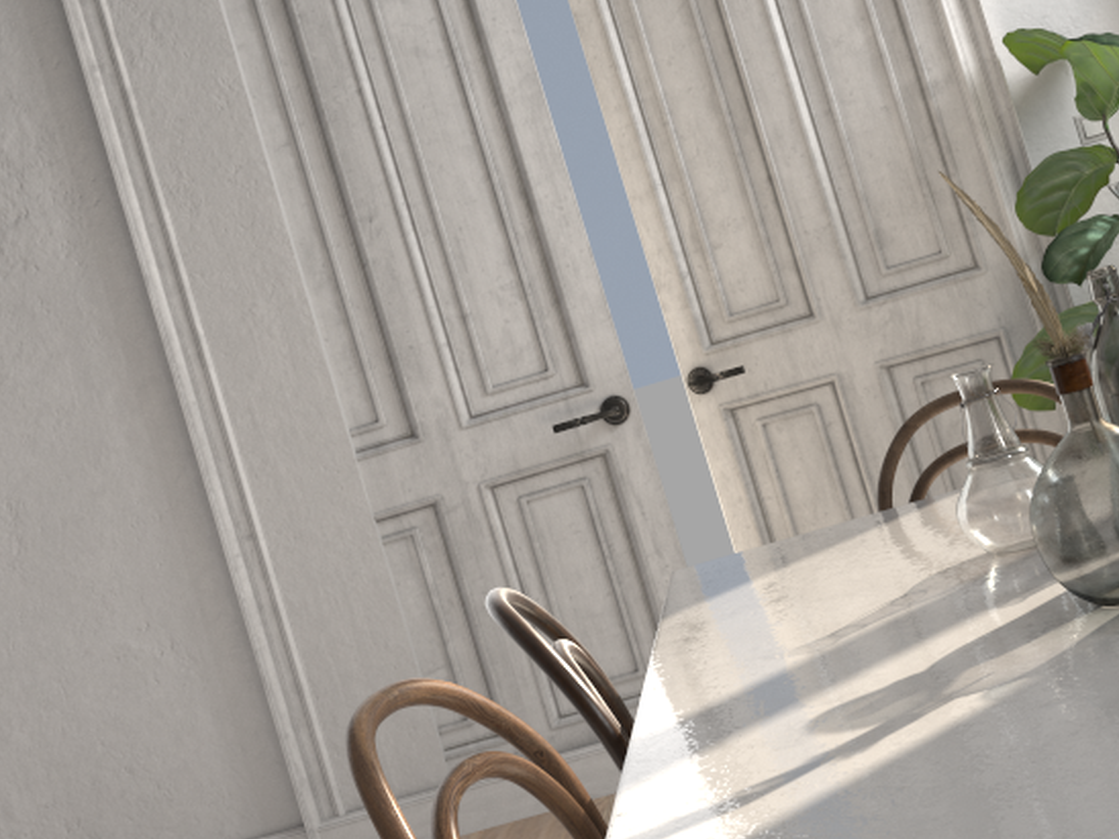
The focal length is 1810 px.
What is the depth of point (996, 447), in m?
2.099
